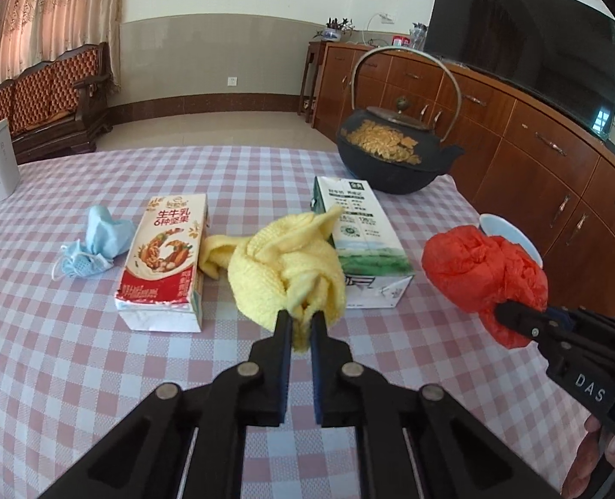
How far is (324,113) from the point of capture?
182.9 centimetres

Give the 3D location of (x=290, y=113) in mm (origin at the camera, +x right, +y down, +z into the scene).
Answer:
(-160, -1316, 2296)

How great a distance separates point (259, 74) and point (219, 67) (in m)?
0.38

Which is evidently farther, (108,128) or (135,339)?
(108,128)

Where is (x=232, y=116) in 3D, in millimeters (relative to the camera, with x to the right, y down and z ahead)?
(-645, -1164, 2016)

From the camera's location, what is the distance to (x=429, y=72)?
91.7cm

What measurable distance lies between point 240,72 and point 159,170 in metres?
2.22

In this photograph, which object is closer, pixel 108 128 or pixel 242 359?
pixel 242 359

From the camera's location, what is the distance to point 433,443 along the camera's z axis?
48mm

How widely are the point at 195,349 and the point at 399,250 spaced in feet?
0.49

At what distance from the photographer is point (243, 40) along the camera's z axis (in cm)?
168.3

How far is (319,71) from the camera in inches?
68.80

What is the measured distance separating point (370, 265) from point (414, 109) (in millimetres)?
1244

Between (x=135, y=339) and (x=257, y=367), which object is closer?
(x=257, y=367)

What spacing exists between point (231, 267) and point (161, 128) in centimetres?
211.4

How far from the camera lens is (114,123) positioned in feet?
5.50

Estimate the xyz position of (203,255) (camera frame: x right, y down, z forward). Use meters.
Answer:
(-0.067, 0.004, 0.161)

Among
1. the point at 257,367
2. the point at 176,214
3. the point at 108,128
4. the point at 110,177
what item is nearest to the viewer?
the point at 257,367

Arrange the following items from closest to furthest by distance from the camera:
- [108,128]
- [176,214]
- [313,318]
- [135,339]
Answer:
1. [313,318]
2. [135,339]
3. [176,214]
4. [108,128]

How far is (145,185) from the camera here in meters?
0.26

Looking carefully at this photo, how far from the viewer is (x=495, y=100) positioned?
2.247 ft

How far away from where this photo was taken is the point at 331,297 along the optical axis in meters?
0.13

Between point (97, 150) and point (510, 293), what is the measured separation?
6.834ft
